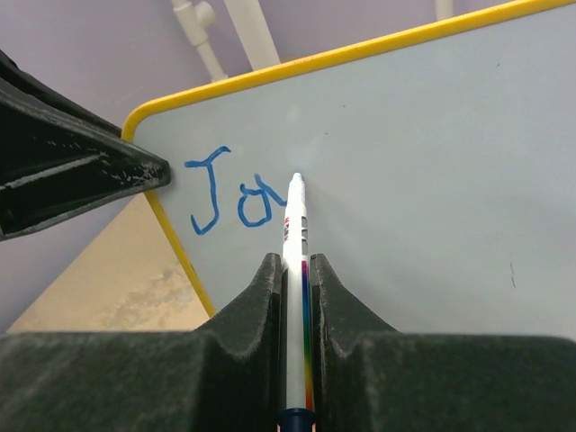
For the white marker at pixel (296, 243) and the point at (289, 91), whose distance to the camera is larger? point at (289, 91)
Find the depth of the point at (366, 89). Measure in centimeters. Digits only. 18.2
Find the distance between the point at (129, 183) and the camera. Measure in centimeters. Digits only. 20.1
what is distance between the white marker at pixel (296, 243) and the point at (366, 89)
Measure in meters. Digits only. 0.084
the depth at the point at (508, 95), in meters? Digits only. 0.174
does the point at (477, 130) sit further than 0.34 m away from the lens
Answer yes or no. no
